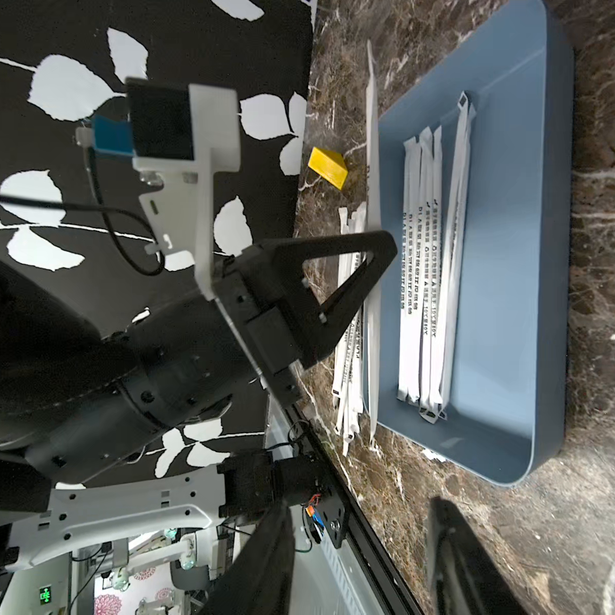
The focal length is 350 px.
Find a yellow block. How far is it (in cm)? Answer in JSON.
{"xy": [326, 161], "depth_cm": 47.5}
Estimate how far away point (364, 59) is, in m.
0.445
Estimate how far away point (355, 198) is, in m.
0.454
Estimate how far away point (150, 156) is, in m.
0.151
